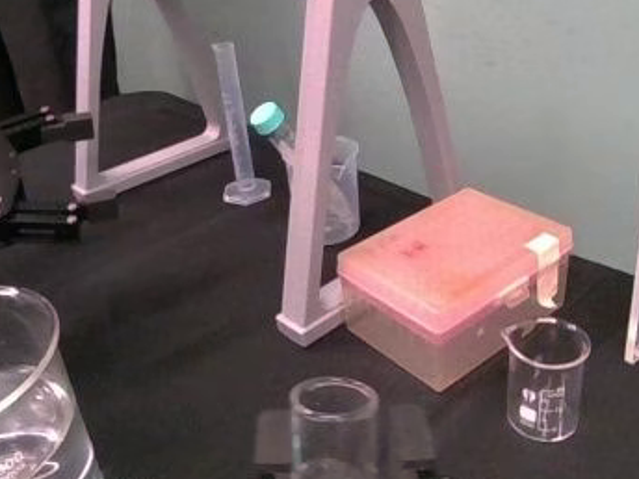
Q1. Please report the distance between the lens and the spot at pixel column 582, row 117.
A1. That's 30.1 in.

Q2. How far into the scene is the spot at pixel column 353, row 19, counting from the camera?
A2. The spot at pixel column 353, row 19 sits about 15.3 in away.

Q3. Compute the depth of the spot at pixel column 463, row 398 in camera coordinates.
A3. Depth: 15.9 in.

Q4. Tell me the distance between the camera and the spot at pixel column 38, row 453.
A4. 11.1 in.

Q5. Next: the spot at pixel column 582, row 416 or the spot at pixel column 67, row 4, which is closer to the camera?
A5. I'd say the spot at pixel column 582, row 416.

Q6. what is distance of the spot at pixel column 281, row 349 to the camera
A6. Around 17.7 in.

